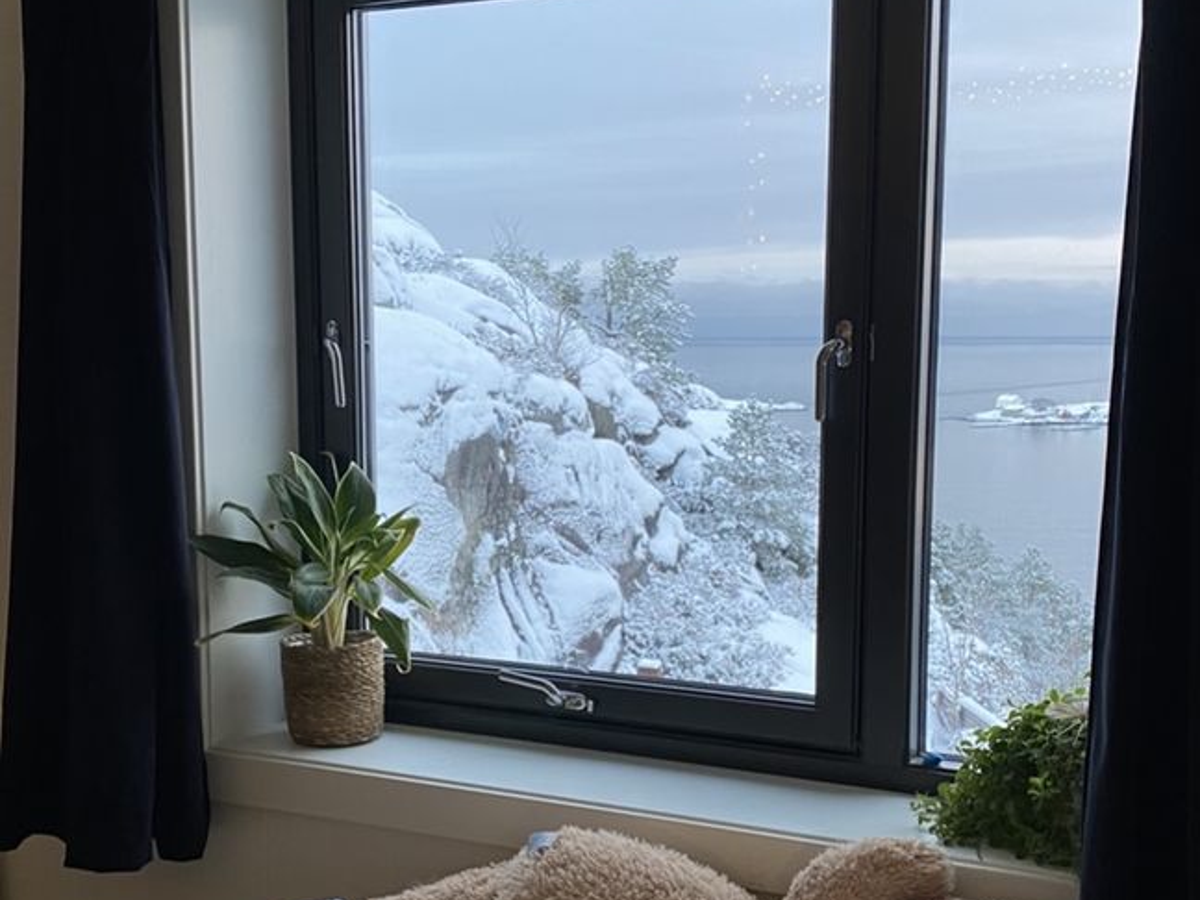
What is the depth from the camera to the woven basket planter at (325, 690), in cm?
244.3
